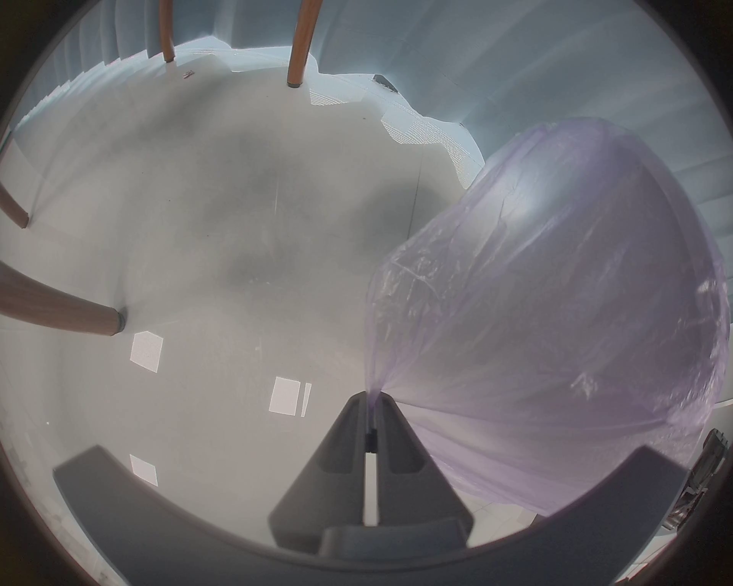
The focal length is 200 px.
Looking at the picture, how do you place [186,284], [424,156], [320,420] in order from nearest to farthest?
[186,284]
[320,420]
[424,156]

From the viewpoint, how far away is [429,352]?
0.156 meters

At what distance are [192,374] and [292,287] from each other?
0.142 m

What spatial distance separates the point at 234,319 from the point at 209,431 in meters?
0.129

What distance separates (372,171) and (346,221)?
0.099 meters

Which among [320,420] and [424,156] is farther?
[424,156]

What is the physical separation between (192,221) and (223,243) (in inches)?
1.88

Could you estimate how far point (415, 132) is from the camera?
32.4 cm

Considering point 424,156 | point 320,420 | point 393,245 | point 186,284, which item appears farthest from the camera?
point 424,156

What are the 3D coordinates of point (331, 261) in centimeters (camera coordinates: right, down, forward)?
(-4.0, -3.7, 22.3)

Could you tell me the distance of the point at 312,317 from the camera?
0.680 ft

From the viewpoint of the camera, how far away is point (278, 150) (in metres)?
0.211

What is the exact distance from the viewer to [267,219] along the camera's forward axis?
19.9cm

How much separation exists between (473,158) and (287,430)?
63.0 centimetres

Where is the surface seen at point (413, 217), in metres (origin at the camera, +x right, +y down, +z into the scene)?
(0.070, -0.113, 0.281)

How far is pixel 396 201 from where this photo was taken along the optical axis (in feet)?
0.896

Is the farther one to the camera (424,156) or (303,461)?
(424,156)

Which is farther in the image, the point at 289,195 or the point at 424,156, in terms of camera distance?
the point at 424,156

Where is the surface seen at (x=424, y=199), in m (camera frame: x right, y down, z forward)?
(0.096, -0.154, 0.298)

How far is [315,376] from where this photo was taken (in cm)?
20.3

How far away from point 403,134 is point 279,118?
22.2 cm

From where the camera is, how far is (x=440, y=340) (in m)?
0.157

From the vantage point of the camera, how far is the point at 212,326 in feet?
0.545
